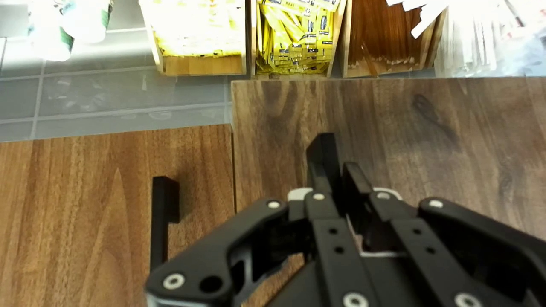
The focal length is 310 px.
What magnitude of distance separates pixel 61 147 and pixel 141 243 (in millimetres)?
117

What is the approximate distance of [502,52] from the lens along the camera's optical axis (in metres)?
0.527

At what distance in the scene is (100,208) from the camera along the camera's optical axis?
10.13 inches

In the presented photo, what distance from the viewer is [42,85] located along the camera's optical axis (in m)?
0.722

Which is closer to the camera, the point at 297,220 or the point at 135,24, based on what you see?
the point at 297,220

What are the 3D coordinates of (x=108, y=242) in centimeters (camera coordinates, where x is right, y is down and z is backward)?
(-13.2, 7.0, -24.9)

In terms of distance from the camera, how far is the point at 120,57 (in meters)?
0.728

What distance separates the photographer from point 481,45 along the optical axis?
0.527 metres

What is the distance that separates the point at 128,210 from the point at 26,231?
0.282ft

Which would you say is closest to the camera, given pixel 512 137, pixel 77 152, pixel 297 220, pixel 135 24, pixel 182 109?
pixel 297 220

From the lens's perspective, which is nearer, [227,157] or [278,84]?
[278,84]

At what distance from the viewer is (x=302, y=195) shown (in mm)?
142

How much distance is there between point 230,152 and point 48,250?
0.541 feet

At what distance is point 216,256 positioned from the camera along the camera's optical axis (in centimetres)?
9.2

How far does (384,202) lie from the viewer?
4.90 inches

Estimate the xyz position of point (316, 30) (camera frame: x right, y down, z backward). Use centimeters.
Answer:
(7.3, -22.0, -55.3)

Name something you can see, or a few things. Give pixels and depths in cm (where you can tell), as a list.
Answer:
- black handle (161, 213): 22.0 cm
- wooden cabinet door (405, 115)

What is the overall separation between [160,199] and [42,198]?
122 millimetres
